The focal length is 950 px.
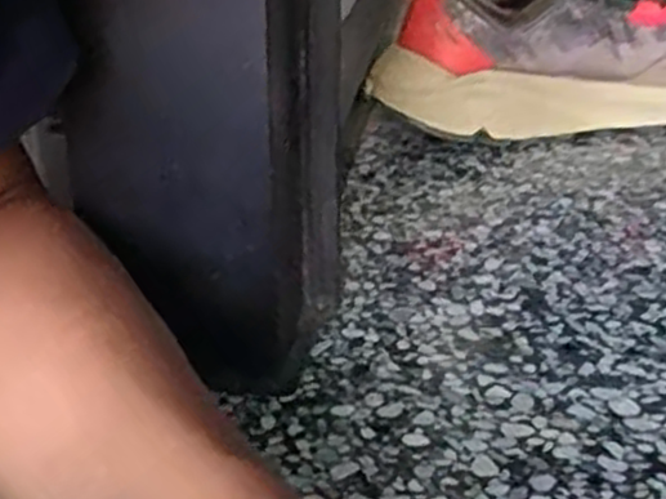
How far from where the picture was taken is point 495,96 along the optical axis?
2.098 ft

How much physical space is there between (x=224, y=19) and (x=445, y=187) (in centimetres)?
27.7

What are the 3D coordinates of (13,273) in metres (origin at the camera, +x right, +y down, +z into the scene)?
(-0.104, 0.008, 0.307)

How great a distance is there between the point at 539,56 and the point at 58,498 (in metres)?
0.486

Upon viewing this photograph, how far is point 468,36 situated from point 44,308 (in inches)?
15.48

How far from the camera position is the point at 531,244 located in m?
0.500

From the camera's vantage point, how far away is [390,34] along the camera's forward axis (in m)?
0.632

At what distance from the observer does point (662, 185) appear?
58.2 centimetres

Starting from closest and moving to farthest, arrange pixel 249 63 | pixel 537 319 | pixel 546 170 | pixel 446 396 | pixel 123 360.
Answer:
pixel 123 360 → pixel 249 63 → pixel 446 396 → pixel 537 319 → pixel 546 170

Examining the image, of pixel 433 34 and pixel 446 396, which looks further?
pixel 433 34

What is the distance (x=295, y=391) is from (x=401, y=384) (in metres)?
0.042

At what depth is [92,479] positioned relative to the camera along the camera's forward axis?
251mm

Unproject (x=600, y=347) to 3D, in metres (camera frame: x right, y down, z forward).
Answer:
(0.114, 0.042, 0.404)

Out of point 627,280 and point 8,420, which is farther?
point 627,280

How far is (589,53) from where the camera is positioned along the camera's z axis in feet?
2.198

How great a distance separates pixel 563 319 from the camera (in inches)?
16.82

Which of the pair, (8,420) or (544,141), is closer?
(8,420)

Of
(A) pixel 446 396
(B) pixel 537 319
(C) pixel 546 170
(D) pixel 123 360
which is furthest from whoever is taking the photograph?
(C) pixel 546 170

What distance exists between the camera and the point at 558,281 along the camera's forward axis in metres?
0.463

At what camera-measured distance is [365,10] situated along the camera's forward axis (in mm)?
660

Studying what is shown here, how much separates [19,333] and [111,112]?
9.5 centimetres

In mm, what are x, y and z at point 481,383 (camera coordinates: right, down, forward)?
(59, 53, 377)

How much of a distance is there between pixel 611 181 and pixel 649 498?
12.03 inches
